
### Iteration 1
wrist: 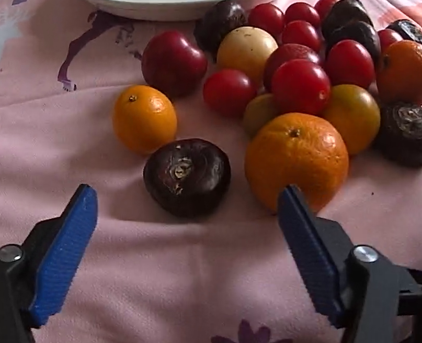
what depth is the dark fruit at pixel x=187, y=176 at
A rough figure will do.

15 centimetres

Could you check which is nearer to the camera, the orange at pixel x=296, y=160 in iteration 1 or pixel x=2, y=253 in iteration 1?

pixel x=2, y=253 in iteration 1


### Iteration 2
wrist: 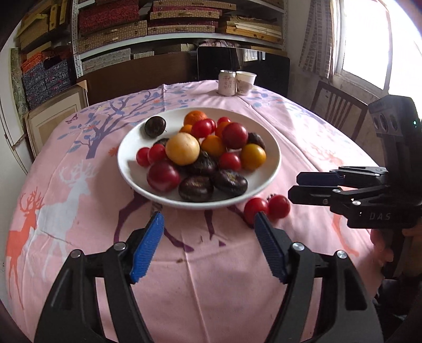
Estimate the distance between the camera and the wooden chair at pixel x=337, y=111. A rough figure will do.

68 centimetres

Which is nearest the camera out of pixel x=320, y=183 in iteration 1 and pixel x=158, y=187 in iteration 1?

pixel x=320, y=183 in iteration 1

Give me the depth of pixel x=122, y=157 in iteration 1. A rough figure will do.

18 centimetres

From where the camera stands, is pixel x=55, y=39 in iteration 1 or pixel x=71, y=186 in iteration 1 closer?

pixel x=71, y=186 in iteration 1

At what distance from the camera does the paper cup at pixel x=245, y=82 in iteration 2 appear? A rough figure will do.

50 centimetres

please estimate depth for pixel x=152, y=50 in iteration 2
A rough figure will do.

98 centimetres

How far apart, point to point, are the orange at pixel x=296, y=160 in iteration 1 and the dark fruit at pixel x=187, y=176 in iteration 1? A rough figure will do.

5 centimetres

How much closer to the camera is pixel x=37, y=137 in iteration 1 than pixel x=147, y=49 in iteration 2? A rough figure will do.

76 centimetres

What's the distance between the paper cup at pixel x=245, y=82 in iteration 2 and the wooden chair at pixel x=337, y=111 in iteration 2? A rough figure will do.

65 centimetres

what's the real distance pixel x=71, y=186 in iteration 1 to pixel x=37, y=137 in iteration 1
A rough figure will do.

5 centimetres

